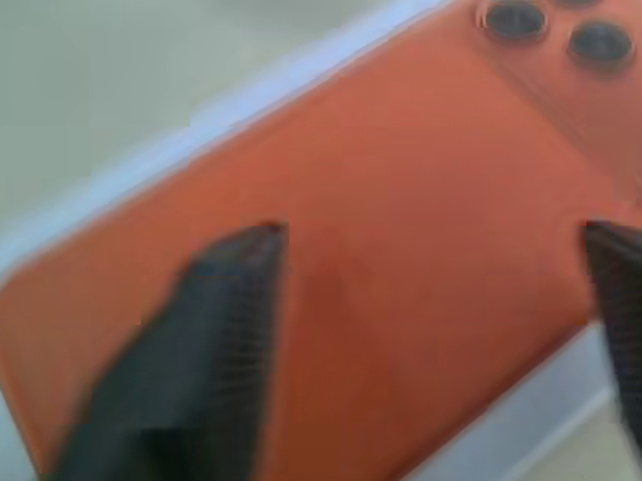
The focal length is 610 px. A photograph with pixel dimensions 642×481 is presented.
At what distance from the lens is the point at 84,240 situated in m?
0.132

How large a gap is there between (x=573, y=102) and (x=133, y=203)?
10.2 cm

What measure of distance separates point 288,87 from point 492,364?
0.279ft

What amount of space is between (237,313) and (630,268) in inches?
2.06

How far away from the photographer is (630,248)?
3.18 inches

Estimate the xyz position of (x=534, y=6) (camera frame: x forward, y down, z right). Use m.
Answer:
(0.151, -0.061, 0.056)

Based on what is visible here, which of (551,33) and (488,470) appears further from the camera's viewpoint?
(551,33)

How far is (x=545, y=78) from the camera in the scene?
14.0 cm

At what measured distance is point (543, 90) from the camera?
0.138 metres

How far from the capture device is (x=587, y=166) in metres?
0.126

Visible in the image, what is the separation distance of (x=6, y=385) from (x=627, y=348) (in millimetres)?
106

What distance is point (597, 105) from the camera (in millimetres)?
134

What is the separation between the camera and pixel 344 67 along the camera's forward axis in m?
0.149

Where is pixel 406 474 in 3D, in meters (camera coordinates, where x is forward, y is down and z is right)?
(0.100, 0.038, 0.014)

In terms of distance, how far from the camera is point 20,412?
0.115 m

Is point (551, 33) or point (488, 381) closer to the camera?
point (488, 381)
